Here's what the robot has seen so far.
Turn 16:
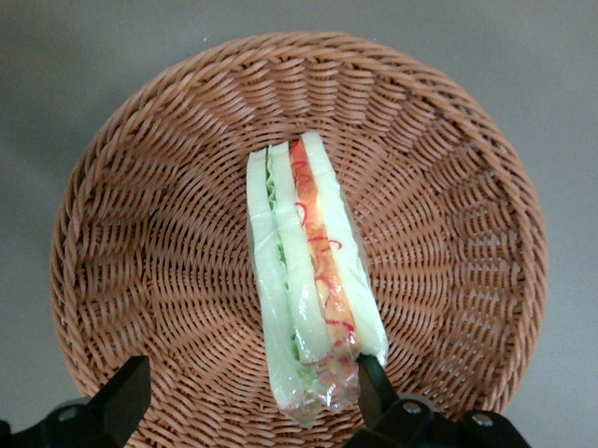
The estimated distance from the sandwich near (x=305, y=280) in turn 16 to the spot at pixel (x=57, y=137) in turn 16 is 213 millimeters.
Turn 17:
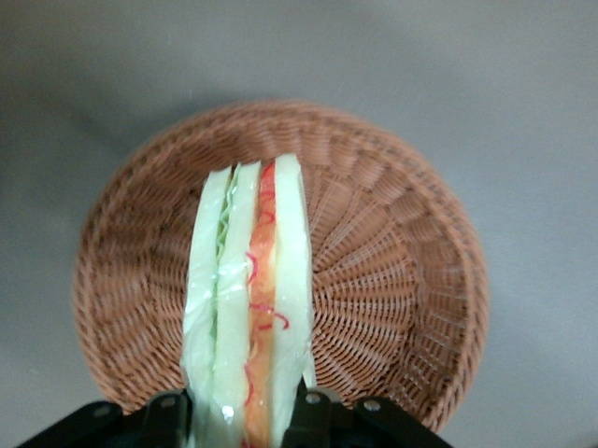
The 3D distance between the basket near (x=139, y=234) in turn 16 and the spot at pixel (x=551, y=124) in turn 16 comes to 301 millimeters.
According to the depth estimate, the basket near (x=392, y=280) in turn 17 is 284 millimeters from the camera.
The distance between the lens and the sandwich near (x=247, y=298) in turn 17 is 126 millimeters.
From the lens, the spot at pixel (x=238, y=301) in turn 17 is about 125 millimeters away.
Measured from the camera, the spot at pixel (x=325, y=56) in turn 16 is 196 millimeters away.
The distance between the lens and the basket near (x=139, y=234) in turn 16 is 242 millimeters.
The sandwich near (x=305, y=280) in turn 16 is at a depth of 155 millimeters.
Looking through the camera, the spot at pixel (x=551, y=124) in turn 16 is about 261 millimeters away.
